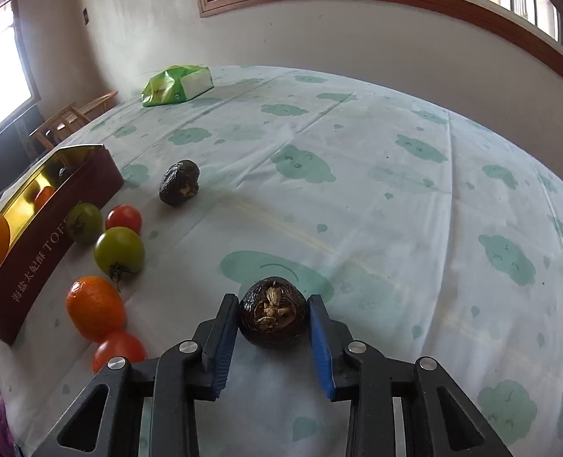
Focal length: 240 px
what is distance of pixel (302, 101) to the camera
334 mm
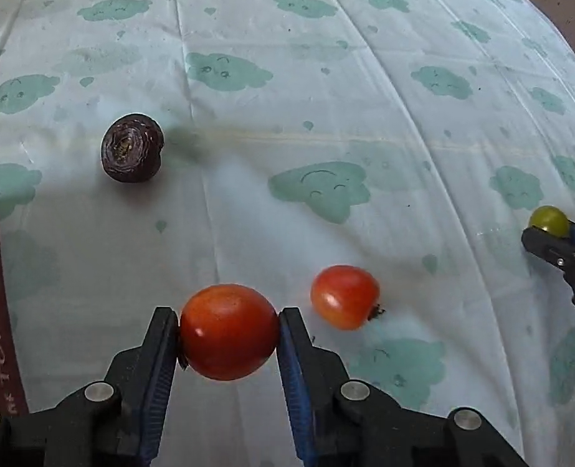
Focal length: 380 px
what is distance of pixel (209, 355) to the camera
107 mm
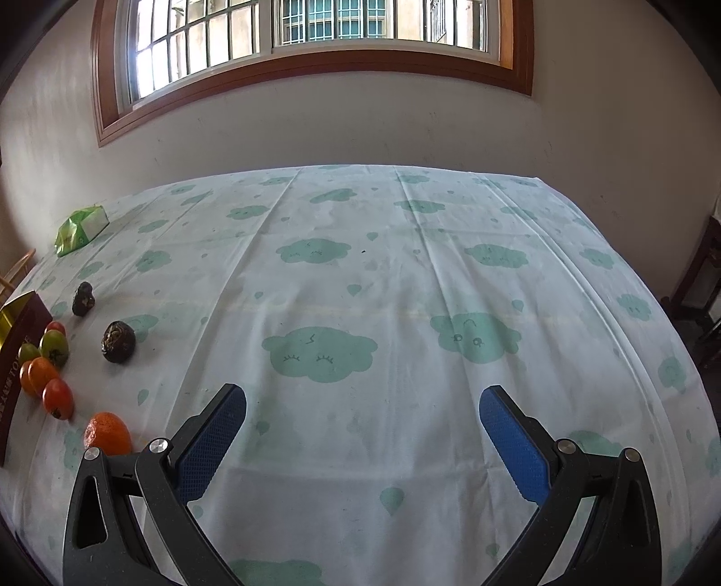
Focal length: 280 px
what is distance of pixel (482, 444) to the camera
126 mm
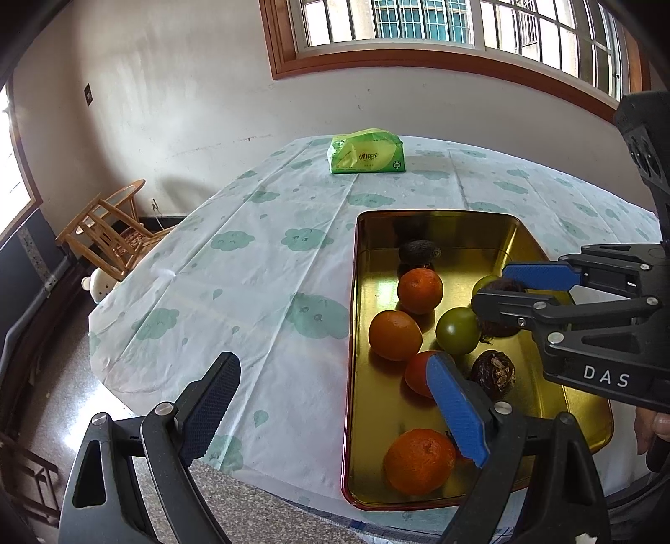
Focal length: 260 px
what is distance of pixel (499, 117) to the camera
587 mm
